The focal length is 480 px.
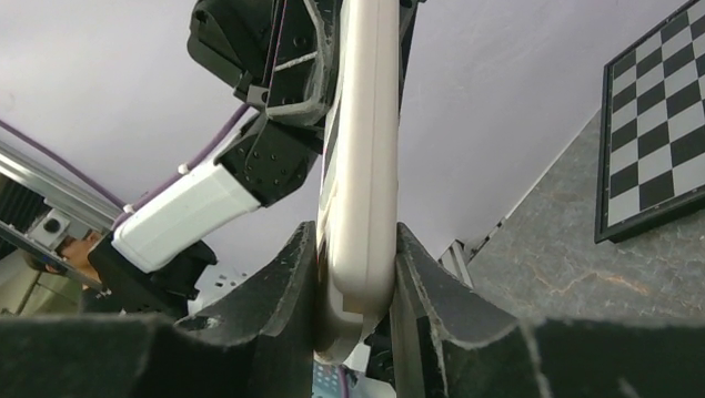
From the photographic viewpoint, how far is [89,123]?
0.762 metres

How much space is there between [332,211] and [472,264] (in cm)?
63.6

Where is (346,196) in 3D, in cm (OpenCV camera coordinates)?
(-0.1, -0.1, 11.9)

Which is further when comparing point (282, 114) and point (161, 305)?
point (161, 305)

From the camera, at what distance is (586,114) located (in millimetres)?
730

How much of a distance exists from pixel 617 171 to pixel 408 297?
0.497 m

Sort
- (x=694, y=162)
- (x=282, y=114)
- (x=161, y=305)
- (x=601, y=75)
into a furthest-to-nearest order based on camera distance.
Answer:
(x=601, y=75) → (x=161, y=305) → (x=694, y=162) → (x=282, y=114)

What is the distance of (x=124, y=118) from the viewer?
2.481ft

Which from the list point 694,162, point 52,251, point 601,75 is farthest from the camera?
point 52,251

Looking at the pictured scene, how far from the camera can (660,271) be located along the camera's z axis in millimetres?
418

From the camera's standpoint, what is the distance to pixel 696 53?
19.49 inches

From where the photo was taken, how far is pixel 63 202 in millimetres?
789

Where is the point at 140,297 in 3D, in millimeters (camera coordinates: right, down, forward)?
(-215, 100, 493)

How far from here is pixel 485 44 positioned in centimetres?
69.8

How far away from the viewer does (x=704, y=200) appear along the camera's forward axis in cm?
39.7

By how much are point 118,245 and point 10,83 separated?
0.468 m

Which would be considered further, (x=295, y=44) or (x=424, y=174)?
(x=424, y=174)

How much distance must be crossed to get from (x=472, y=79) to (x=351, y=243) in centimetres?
66.0

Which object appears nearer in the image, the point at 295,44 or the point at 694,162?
the point at 295,44

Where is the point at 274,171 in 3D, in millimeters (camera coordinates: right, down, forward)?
(-57, -21, 357)

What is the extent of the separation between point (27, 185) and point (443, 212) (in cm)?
68.1

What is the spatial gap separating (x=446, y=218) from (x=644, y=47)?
14.89 inches

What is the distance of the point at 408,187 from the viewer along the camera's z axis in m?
0.788
